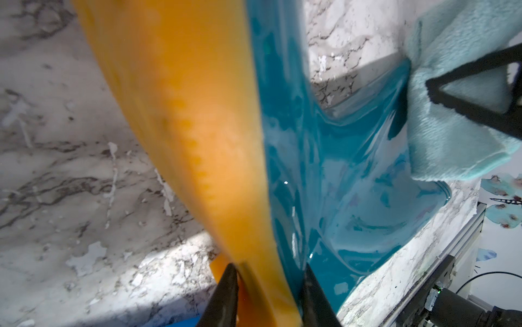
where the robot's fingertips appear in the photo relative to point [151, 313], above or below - Above.
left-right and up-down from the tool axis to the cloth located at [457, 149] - Right: 14.8 centimetres; up: 3.7 centimetres.
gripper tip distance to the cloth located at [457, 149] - 16.7 centimetres.
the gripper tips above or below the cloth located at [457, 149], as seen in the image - Below.
